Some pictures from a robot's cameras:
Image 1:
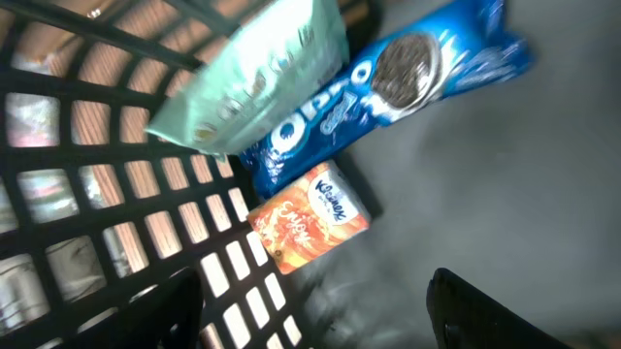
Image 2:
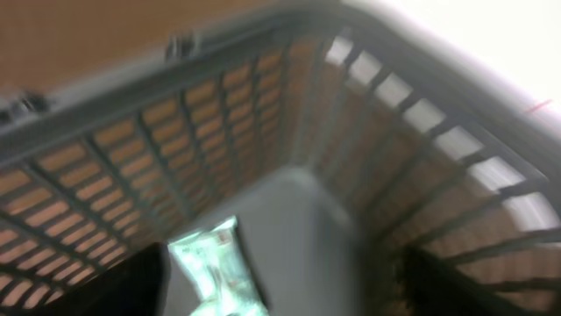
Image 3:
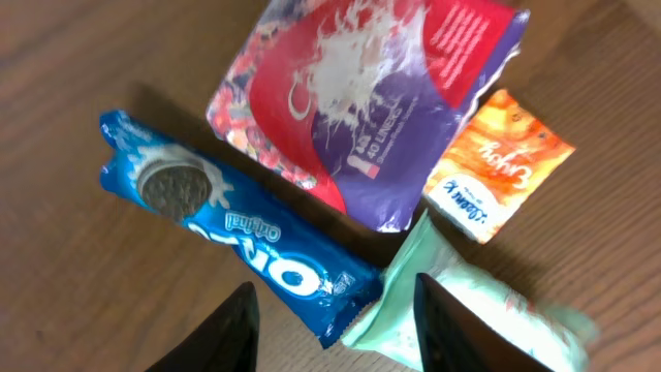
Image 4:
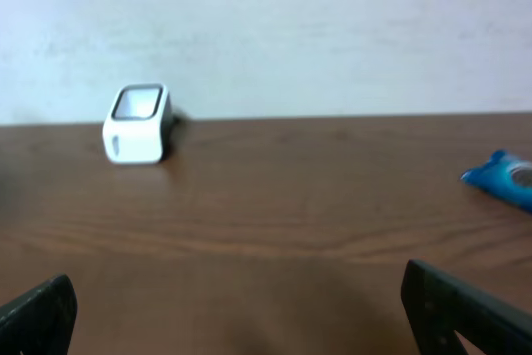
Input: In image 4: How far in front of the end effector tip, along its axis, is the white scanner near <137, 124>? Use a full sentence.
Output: The axial distance from the jaws to the white scanner near <137, 124> is 381 mm.
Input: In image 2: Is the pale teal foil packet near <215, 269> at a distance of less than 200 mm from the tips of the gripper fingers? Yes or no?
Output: No
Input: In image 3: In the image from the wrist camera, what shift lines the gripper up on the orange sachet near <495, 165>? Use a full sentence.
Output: For the TCP to aim directly at the orange sachet near <495, 165>, the required in-plane correction is 93 mm to the right and 4 mm up.
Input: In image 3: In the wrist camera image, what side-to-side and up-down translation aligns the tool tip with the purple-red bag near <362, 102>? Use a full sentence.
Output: The gripper is lined up with the purple-red bag near <362, 102> once it moves 17 mm to the right and 39 mm up.
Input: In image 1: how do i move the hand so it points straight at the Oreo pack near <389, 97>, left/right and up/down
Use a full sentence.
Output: The sideways and vertical offset from the gripper's axis to the Oreo pack near <389, 97> is 47 mm to the right and 31 mm up.
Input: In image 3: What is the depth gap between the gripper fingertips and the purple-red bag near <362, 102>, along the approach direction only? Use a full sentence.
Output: The approach depth from the fingertips to the purple-red bag near <362, 102> is about 96 mm.
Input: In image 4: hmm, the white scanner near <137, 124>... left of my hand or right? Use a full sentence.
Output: With respect to the fingers, the white scanner near <137, 124> is located on the left.
